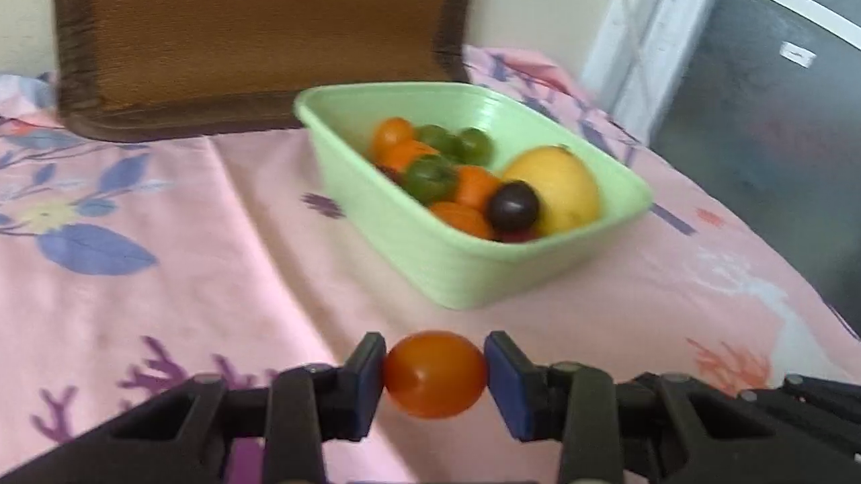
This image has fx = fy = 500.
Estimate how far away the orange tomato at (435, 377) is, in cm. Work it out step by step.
Actual size ≈ 2.6 cm
Edges: (435, 331), (435, 418)
Size in pixels = 418 - 331 = 87 px
Depth = focal length * actual size / size in pixels = 500 * 2.6 / 87 = 14.9 cm
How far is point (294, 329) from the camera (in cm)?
19.9
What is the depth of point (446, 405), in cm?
13.7
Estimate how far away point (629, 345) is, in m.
0.25
